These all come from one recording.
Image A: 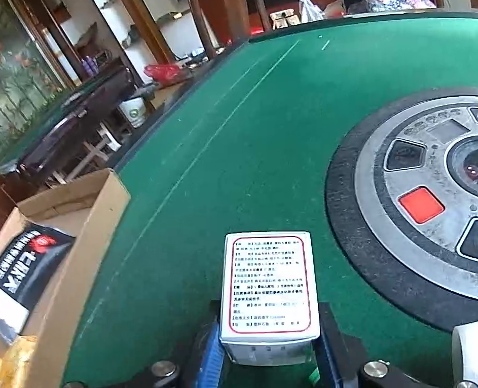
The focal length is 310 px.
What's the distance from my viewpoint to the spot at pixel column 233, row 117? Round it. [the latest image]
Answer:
~14 in
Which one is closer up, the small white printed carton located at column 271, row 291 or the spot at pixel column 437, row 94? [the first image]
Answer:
the small white printed carton located at column 271, row 291
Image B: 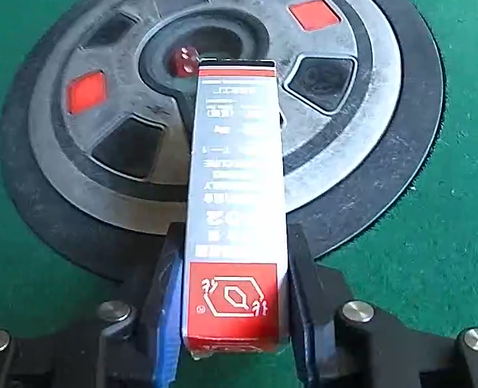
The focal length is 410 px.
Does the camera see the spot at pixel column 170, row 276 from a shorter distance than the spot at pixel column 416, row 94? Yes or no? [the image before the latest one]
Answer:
yes
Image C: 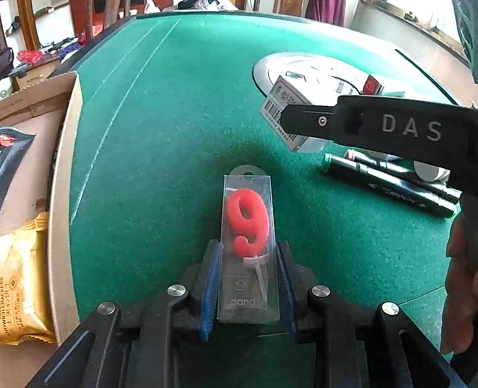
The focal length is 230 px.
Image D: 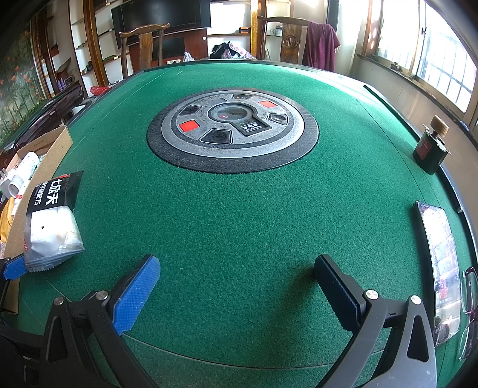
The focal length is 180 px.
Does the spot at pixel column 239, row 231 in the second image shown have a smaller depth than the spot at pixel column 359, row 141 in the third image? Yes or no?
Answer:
no
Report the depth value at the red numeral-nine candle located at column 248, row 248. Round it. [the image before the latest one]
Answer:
~4 in
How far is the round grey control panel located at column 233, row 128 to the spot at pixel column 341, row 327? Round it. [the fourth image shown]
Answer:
~9 in
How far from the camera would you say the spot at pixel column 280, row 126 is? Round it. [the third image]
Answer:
~6 in
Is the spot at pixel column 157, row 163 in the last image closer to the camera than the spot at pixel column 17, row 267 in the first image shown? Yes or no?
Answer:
yes
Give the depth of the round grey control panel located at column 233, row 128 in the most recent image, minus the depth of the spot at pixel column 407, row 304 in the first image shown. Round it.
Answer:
3 in
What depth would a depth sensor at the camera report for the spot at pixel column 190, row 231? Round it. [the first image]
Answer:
~9 in
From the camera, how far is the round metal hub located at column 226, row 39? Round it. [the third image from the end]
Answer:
~8 in
